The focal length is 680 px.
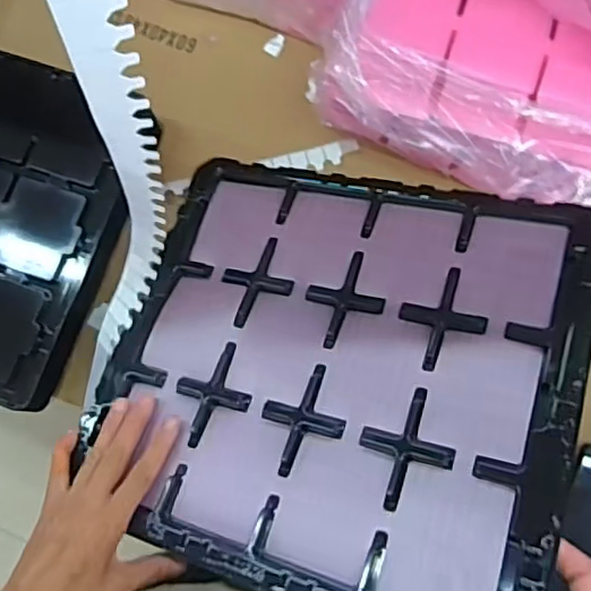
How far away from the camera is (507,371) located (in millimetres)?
494

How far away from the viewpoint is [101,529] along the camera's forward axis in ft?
1.649

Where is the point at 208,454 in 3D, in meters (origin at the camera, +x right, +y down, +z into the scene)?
(-0.068, 0.122, 0.538)

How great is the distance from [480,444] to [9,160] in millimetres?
535

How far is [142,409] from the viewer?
1.846 ft

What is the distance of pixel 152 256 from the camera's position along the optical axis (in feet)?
1.786

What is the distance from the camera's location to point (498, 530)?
0.448 metres

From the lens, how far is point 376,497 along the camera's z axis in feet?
1.580

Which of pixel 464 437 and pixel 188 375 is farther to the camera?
pixel 188 375

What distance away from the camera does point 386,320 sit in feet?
1.789

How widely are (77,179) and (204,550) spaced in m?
0.395

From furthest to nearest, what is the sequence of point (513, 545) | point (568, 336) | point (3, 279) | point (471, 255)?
point (3, 279) → point (471, 255) → point (568, 336) → point (513, 545)

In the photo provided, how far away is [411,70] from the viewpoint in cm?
57.3

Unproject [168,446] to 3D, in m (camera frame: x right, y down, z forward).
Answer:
(-0.101, 0.118, 0.545)

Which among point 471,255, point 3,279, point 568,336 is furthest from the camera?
point 3,279

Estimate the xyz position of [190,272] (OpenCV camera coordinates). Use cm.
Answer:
(-9.6, -2.3, 61.5)

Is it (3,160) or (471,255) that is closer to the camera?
(471,255)

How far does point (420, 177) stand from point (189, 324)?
12.25 inches

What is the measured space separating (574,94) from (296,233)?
0.267 m

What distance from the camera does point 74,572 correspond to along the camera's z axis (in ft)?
1.599

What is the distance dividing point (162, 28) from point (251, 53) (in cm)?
11.2

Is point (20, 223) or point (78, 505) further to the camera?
point (20, 223)

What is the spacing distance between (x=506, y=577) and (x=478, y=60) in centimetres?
40.6
